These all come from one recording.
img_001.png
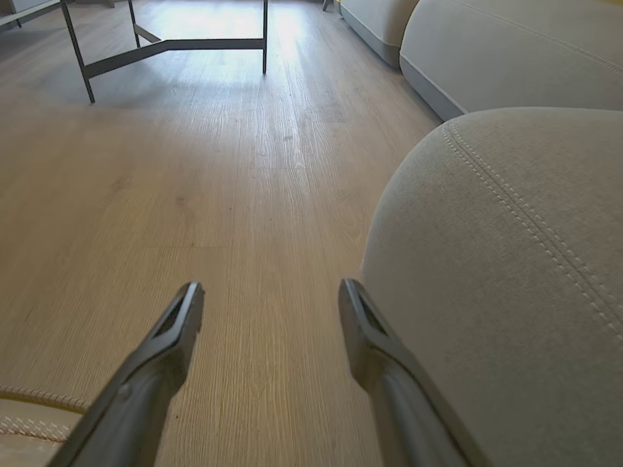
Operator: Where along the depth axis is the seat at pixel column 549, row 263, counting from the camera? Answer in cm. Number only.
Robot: 20.9
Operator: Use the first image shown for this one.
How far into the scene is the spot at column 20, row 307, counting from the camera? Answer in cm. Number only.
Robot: 49.4
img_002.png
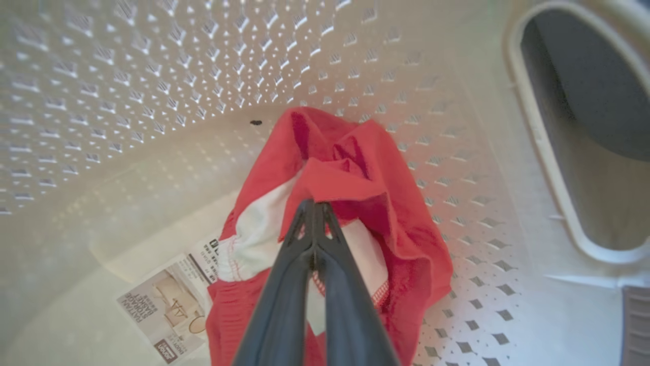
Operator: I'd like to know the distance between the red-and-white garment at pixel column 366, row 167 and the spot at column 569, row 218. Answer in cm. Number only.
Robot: 8.0
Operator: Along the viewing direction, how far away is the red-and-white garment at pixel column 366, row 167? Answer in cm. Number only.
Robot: 11.9
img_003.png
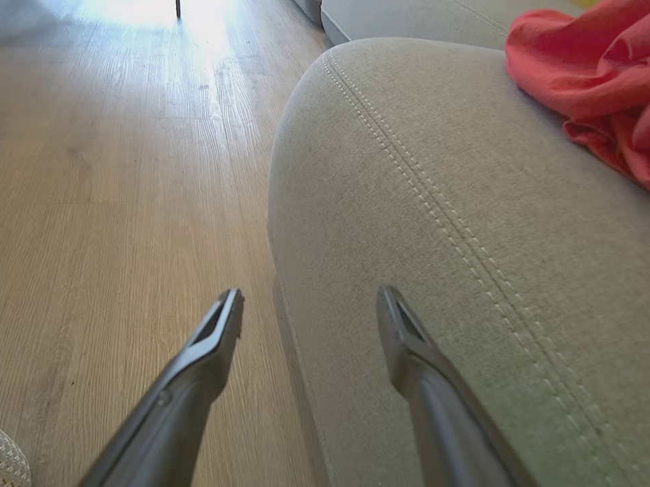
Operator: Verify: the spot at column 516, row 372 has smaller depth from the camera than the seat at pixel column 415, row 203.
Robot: Yes.
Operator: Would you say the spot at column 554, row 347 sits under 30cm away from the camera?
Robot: Yes.
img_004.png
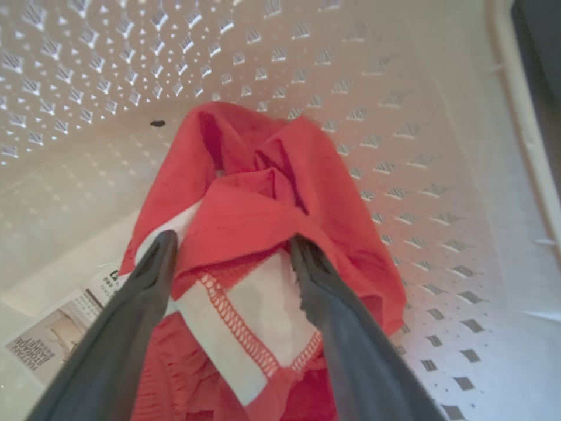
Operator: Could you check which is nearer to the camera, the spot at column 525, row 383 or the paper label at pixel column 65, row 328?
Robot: spot at column 525, row 383
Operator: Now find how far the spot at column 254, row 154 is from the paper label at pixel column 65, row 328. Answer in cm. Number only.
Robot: 13.8
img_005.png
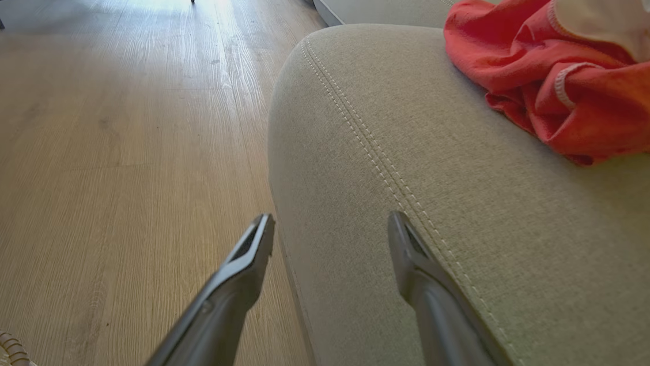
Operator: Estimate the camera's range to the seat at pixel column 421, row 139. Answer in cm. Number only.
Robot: 18.7
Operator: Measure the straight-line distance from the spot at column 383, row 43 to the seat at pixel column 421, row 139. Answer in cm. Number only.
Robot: 13.2
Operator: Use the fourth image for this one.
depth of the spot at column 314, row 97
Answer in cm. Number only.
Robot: 11.0
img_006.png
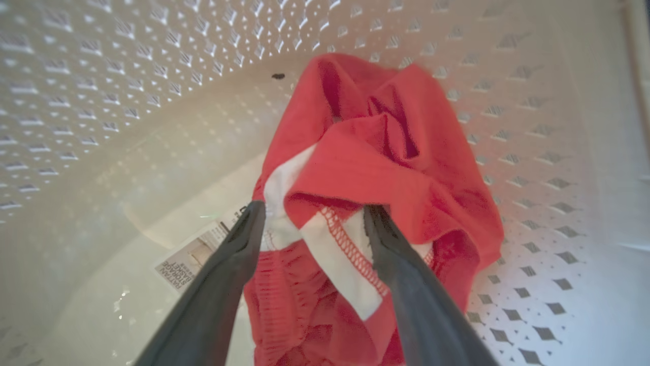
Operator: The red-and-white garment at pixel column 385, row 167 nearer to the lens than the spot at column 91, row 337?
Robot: Yes.
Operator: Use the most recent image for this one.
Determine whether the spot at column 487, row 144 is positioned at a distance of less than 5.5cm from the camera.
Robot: No.
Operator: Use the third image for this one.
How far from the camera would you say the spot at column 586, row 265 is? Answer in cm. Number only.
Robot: 14.5
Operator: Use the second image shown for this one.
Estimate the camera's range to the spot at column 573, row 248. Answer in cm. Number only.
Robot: 9.2
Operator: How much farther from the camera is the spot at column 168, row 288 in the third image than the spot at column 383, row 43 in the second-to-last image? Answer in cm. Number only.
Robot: 20.6
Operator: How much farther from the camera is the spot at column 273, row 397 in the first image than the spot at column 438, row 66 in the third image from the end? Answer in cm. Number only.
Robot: 36.6
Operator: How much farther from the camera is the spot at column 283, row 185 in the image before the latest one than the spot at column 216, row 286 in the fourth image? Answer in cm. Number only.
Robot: 22.5
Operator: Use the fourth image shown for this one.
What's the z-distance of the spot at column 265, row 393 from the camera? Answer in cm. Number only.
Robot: 9.9
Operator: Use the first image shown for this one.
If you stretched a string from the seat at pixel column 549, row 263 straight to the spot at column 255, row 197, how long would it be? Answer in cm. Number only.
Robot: 62.7
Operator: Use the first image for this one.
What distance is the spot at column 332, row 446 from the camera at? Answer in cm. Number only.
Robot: 41.2
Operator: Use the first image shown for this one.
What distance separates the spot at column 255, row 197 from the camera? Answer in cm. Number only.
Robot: 76.9
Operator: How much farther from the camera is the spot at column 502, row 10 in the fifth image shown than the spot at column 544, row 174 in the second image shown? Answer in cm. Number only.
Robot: 13.1
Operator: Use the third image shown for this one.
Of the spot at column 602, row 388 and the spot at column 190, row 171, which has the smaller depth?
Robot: spot at column 602, row 388
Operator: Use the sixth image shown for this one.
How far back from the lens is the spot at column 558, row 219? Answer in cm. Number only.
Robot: 10.3
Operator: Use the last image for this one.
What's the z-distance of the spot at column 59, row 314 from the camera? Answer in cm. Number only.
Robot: 13.3
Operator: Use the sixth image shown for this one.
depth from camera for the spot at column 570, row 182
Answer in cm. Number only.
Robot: 9.2
